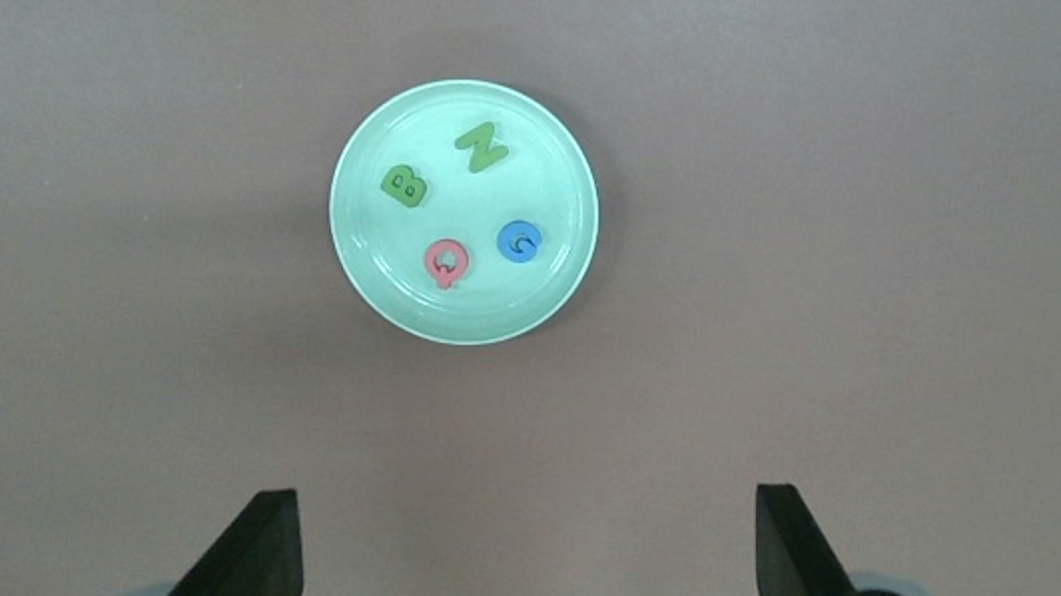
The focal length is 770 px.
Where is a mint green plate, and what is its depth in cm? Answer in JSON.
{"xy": [461, 190], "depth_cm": 58.5}
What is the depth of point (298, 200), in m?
0.59
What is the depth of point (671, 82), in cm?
57.2
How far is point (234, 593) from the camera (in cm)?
12.0
